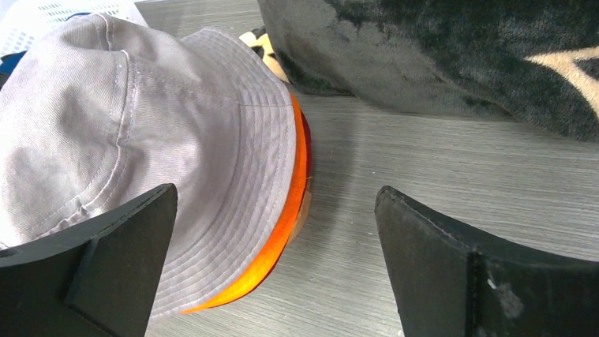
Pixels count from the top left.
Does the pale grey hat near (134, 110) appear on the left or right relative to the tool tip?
left
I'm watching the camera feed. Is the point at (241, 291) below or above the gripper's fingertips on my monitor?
below
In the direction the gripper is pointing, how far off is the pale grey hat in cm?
5.0
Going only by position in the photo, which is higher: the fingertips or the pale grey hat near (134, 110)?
the pale grey hat near (134, 110)
